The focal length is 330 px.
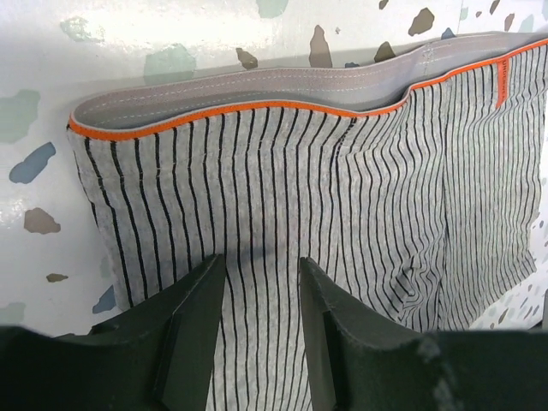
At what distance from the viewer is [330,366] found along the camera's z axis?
65mm

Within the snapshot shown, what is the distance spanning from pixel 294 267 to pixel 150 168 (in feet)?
0.29

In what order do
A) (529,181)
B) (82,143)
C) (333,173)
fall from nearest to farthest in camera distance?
(82,143) → (333,173) → (529,181)

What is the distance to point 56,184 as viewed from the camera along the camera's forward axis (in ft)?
0.36

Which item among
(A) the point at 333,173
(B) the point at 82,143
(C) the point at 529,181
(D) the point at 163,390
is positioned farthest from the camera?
(C) the point at 529,181

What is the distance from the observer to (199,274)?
0.11m

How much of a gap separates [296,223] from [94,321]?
9.6 cm

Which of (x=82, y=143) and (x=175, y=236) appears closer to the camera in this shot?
(x=82, y=143)

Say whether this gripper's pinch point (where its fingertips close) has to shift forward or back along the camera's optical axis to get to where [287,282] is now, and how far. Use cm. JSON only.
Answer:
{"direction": "forward", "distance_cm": 2.4}

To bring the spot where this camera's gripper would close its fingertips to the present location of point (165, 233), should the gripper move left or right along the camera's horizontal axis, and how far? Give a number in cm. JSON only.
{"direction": "left", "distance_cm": 3.7}

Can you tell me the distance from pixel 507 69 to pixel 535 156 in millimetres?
102

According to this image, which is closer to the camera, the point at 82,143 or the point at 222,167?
the point at 82,143

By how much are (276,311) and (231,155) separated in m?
0.09

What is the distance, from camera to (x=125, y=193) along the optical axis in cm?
11.9

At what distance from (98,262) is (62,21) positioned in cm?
8.0

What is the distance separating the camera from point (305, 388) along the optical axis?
0.21m

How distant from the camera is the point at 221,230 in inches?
5.68

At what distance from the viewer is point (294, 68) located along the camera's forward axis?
5.39 inches

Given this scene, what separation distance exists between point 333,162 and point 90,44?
0.360 feet

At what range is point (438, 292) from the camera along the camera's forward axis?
25.3cm

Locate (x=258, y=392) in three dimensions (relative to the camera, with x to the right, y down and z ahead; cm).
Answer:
(-1.2, 10.4, 18.8)

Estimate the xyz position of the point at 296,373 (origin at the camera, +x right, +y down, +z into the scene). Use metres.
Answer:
(0.010, 0.099, 0.199)

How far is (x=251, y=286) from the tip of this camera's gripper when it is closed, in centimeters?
2.1

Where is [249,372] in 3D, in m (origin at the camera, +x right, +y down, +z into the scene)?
(-0.016, 0.089, 0.181)

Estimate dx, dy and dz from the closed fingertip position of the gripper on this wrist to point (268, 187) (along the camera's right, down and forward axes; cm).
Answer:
(0.3, -3.4, 0.1)

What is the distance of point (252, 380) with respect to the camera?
0.18 meters

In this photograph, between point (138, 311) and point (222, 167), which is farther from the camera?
point (222, 167)
